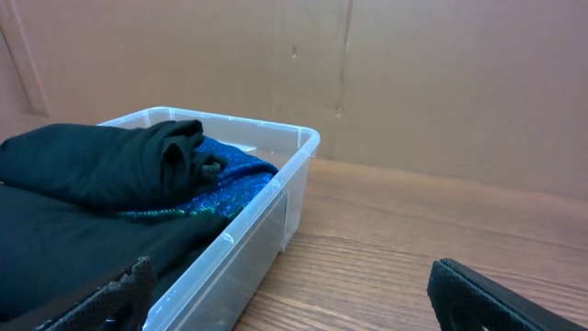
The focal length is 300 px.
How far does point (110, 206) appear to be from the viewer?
246 mm

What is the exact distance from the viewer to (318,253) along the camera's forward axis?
378mm

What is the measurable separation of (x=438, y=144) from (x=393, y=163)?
92 mm

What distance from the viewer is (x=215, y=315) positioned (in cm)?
22.5

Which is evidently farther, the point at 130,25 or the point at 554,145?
the point at 130,25

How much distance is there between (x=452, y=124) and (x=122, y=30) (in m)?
0.741

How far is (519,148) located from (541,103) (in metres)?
0.084

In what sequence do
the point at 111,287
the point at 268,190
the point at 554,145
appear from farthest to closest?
the point at 554,145 → the point at 268,190 → the point at 111,287

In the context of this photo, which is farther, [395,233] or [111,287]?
[395,233]

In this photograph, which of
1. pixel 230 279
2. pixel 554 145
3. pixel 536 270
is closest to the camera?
pixel 230 279

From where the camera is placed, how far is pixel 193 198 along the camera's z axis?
261 mm

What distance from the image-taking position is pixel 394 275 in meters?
0.349

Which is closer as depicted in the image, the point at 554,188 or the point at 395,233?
the point at 395,233

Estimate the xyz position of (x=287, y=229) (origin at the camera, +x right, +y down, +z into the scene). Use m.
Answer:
(-0.005, 0.081, 0.374)

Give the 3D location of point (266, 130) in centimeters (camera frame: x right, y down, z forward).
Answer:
(-3.4, -4.8, 41.9)

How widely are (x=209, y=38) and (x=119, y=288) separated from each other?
0.643 meters

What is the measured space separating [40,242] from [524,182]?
0.705 m

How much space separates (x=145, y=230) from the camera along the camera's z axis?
0.718 ft

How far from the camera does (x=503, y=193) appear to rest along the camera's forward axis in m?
0.536

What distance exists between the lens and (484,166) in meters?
0.569

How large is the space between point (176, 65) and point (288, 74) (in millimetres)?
267

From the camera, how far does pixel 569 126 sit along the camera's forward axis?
503 mm

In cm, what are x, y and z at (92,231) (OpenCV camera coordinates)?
(-14.0, 4.7, 20.7)
